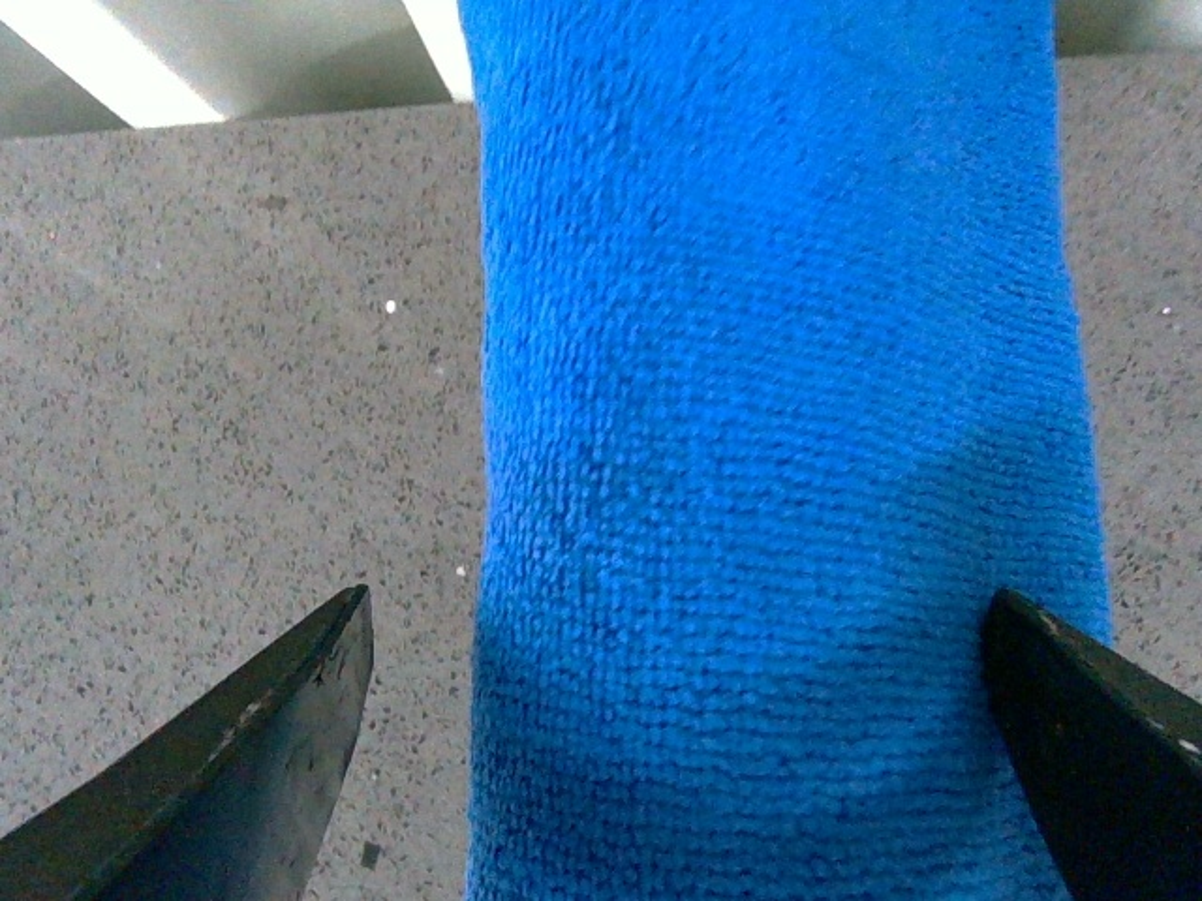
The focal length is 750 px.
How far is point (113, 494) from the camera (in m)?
0.285
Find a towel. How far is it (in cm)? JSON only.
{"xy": [785, 408], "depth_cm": 9.1}
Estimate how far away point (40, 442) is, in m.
0.297
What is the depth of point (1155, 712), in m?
0.074
